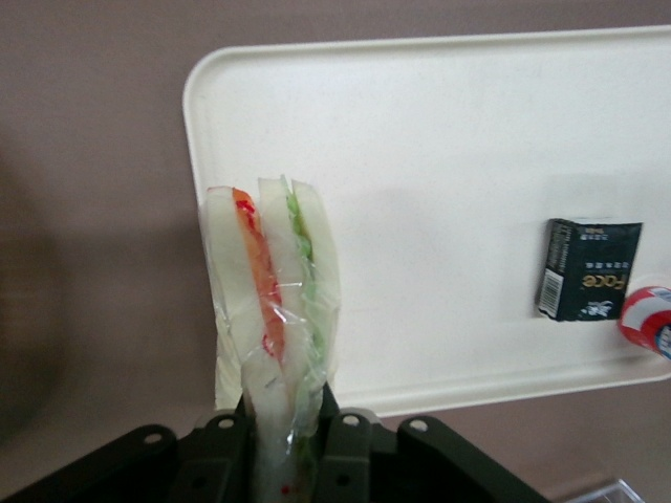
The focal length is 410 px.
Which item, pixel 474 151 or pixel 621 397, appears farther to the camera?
pixel 621 397

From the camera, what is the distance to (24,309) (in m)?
0.282

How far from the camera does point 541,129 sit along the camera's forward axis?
28.5 cm

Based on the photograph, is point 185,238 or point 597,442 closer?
point 185,238

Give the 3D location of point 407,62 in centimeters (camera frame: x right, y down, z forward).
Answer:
(4.5, -12.8, 26.6)

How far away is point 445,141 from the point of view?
0.281m

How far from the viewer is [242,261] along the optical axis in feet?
0.472

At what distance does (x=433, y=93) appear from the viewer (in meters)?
0.272

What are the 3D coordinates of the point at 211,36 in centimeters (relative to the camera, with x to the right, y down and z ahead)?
(-7.9, -13.8, 25.2)

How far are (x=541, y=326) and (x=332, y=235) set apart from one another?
187 millimetres

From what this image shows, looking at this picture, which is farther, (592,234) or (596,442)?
(596,442)

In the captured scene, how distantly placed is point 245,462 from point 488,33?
0.286 metres

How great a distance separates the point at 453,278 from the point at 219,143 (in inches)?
7.59

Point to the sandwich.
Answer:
(276,305)

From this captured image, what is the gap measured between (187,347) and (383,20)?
265 millimetres

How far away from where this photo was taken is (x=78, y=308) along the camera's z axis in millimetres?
286

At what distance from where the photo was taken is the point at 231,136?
0.872 feet

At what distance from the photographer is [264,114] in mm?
265
